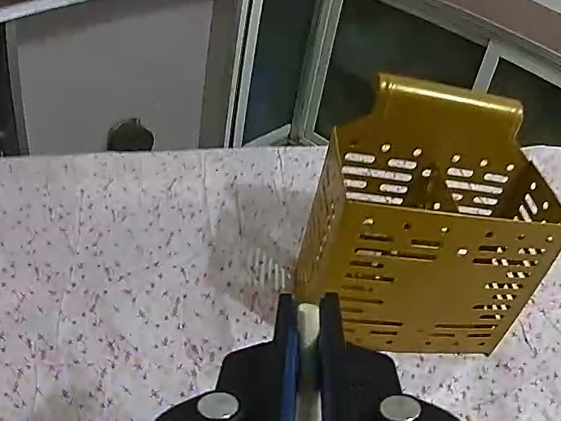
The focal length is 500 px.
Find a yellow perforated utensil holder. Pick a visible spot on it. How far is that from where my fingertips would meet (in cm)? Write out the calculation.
Where the fingertips would meet: pixel (305, 320), depth ≈ 13.1 cm
Yellow perforated utensil holder: pixel (436, 228), depth ≈ 27.1 cm
Ahead = object depth − fingertip depth = 27.1 − 13.1 = 14.0 cm
Right of the fingertips ≈ 7.2 cm
Down from the fingertips ≈ -1.3 cm
Distance = √(ahead² + right² + down²) = √(14.0² + 7.2² + (-1.3)²) = 15.8 cm
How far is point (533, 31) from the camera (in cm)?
115.8
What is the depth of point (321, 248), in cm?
30.0
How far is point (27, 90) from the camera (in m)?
0.85
